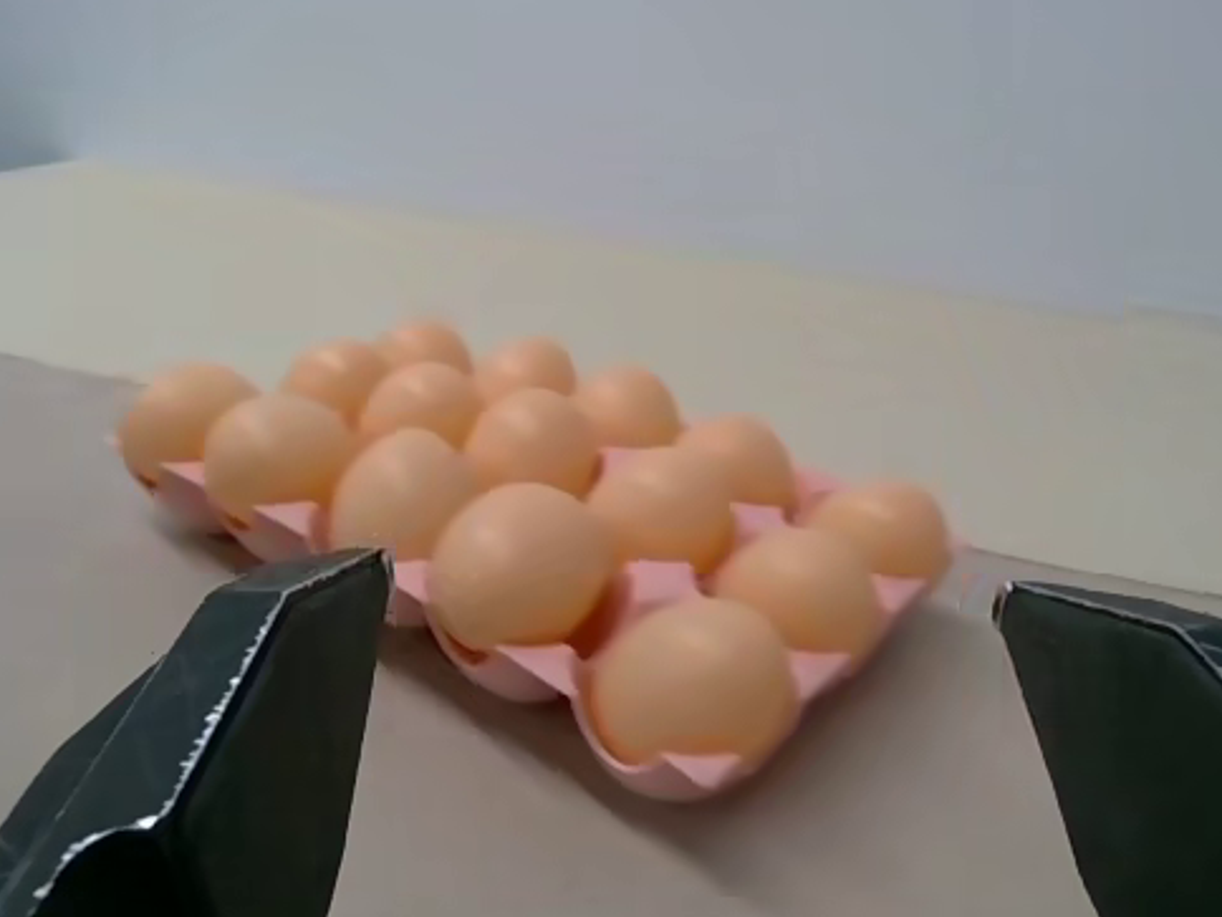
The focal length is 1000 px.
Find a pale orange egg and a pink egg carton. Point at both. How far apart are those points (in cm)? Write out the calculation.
Pale orange egg: pixel (276, 450), depth ≈ 27.0 cm
Pink egg carton: pixel (281, 531), depth ≈ 26.6 cm
Offset in the image plane ≈ 2.2 cm
Depth offset = 27.0 - 26.6 = 0.4 cm
Total distance = √(offset in the image plane² + depth offset²) = √(2.2² + 0.4²) = 2.2 cm
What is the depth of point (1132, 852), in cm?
8.0
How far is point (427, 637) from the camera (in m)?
0.28
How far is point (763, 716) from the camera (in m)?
0.20
